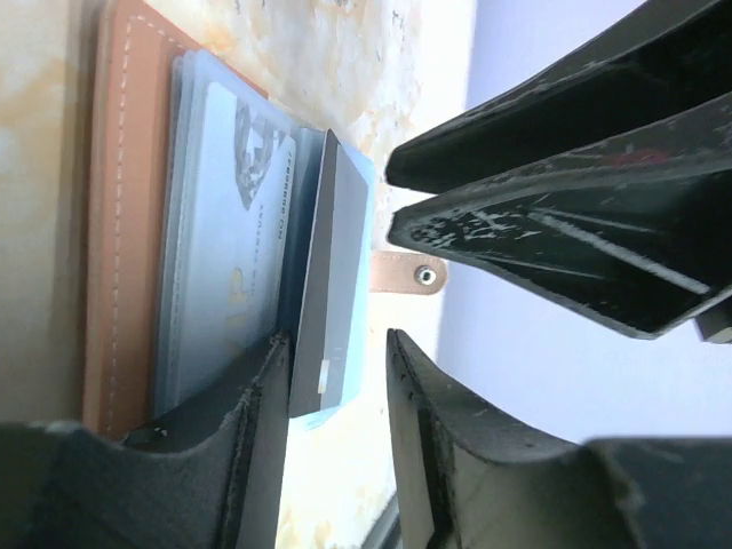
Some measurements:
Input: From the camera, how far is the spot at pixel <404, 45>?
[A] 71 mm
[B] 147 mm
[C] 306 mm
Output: [C]
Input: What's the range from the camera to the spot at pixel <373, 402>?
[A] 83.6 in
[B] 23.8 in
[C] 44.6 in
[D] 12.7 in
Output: [D]
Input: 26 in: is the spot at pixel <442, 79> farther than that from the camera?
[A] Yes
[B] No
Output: [B]
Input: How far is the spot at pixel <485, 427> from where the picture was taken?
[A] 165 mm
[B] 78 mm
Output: [B]
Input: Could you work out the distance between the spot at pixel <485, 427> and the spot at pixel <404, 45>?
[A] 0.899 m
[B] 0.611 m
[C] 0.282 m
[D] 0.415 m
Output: [C]
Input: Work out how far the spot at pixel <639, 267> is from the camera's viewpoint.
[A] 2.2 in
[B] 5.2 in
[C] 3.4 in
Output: [B]
